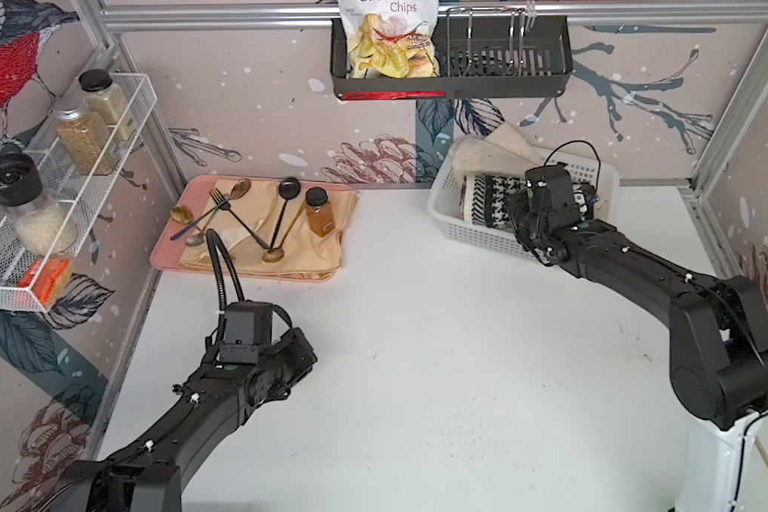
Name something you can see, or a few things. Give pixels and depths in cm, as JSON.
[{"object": "small orange box", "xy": [45, 278], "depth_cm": 66.8}, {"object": "large jar black lid", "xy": [12, 180], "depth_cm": 64.7}, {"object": "black gold fork", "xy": [218, 198], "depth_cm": 120.2}, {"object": "black ladle spoon", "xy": [290, 189], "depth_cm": 121.6}, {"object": "spice jar silver lid", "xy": [85, 137], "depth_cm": 76.3}, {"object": "spice jar black lid", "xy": [102, 98], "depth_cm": 81.7}]
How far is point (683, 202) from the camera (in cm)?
120.6
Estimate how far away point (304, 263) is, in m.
1.08
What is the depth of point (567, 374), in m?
0.94
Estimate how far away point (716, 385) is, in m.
0.53
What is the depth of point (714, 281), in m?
0.57
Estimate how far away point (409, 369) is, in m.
0.95
